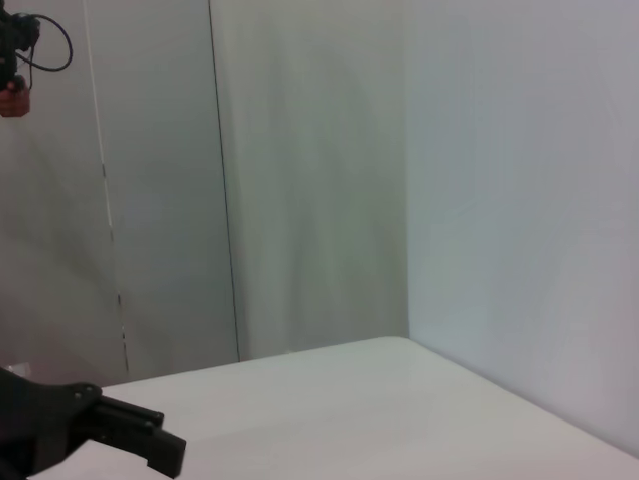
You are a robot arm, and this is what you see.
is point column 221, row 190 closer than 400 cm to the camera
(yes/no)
yes
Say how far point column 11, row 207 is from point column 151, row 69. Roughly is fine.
The segment joining point column 11, row 207 and point column 151, row 69 has a length of 60 cm.
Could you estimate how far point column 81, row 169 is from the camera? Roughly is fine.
From the viewpoint of this photo, point column 81, row 169 is 189 cm away.
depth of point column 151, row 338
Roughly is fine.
The camera sees point column 151, row 338 at a depth of 204 cm.
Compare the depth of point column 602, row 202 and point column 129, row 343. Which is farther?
Of point column 602, row 202 and point column 129, row 343, the one sitting further away is point column 129, row 343.
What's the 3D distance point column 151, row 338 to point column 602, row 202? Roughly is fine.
Measured point to point, point column 151, row 338 and point column 602, row 202 are 172 cm apart.
